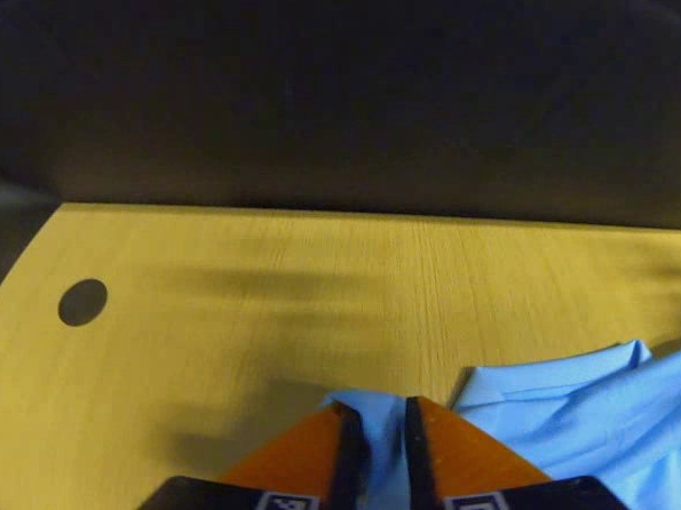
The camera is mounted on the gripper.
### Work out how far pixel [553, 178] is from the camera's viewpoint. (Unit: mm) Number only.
236

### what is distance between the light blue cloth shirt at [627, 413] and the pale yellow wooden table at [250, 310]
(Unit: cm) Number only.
27.6

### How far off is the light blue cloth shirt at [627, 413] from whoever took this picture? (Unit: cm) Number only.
16.3

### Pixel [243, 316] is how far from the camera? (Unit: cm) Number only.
25.3

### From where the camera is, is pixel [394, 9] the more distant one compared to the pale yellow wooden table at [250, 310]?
no

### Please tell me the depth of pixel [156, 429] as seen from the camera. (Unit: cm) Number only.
19.1

